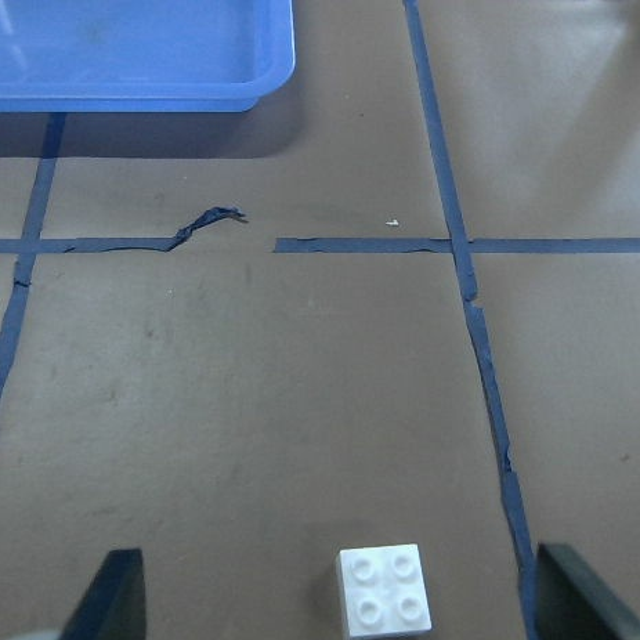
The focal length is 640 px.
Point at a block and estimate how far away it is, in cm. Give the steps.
Location: (383, 595)
Edges: (340, 596), (425, 588)
Size in pixels = sqrt((425 - 340)**2 + (596 - 588)**2) = 85 px
Real size ~ 3.3 cm
Depth = focal length * real size / size in pixels = 640 * 3.3 / 85 = 24.8 cm
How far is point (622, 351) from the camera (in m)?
0.334
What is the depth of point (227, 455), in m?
0.295
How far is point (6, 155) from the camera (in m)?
0.383
